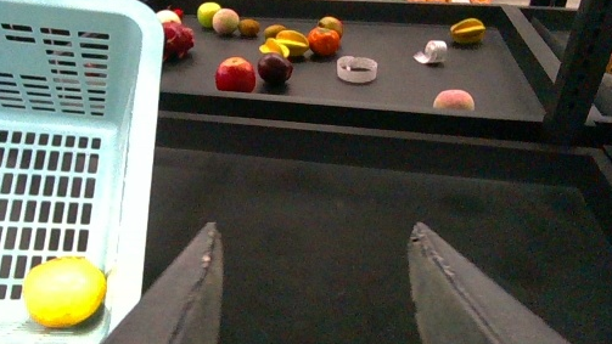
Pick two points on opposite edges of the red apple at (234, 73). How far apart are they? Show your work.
Real span ≈ 9.1 cm
Edge pixels: (216, 72), (256, 75)
Span in the image = √((256 - 216)² + (75 - 72)²) = 40 px
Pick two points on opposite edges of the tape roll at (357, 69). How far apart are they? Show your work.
Real span ≈ 9.9 cm
Edge pixels: (336, 70), (377, 70)
Span in the image = 377 - 336 = 41 px
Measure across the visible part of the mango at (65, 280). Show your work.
Real span ≈ 5.7 cm
Edge pixels: (65, 255), (65, 327)
Span in the image = 327 - 255 = 72 px
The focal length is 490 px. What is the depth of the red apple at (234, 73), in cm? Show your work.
Depth = focal length × real span / span in the image = 490 × 9.1 / 40 = 111.5 cm
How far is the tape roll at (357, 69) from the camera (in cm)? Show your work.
Depth = focal length × real span / span in the image = 490 × 9.9 / 41 = 118.3 cm
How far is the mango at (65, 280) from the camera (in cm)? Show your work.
Depth = focal length × real span / span in the image = 490 × 5.7 / 72 = 38.8 cm
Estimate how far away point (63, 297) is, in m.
0.390
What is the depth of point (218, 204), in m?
0.779
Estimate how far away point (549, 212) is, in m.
0.754
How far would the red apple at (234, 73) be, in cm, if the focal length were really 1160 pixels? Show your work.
Depth = focal length × real span / span in the image = 1160 × 9.1 / 40 = 263.9 cm
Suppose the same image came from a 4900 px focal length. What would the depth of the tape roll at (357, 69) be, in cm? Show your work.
Depth = focal length × real span / span in the image = 4900 × 9.9 / 41 = 1183.2 cm
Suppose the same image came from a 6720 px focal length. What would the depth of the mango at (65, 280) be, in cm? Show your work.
Depth = focal length × real span / span in the image = 6720 × 5.7 / 72 = 532.0 cm
